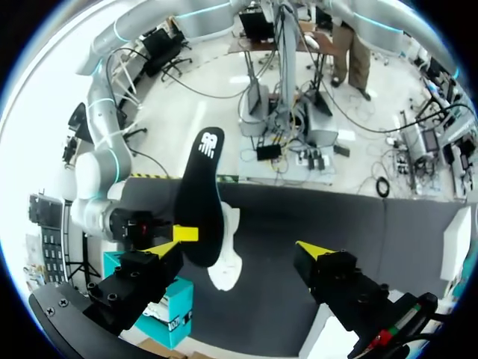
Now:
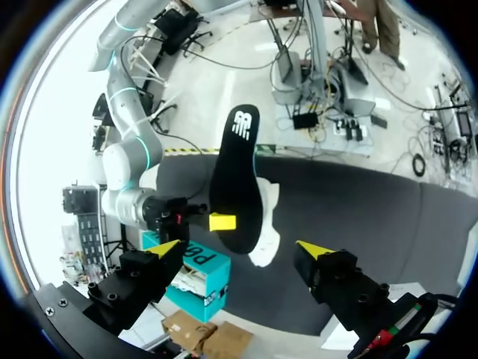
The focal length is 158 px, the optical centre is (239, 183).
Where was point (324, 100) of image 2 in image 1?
[288, 132]
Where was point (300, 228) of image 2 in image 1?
[262, 251]
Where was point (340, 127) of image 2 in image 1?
[303, 158]
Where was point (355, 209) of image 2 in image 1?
[317, 230]
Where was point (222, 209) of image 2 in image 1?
[185, 223]
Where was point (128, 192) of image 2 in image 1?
[97, 202]
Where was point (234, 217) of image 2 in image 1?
[196, 229]
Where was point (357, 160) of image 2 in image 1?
[319, 188]
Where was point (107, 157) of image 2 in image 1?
[80, 164]
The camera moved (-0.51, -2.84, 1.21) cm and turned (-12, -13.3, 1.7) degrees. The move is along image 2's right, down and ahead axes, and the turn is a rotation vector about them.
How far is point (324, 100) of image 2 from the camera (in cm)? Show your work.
Match in image 1: (288, 132)
Lens distortion: too large to triangulate
Depth: about 93.0 cm
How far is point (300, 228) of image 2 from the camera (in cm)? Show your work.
Match in image 1: (262, 251)
Lens distortion: too large to triangulate
Depth: about 46.3 cm
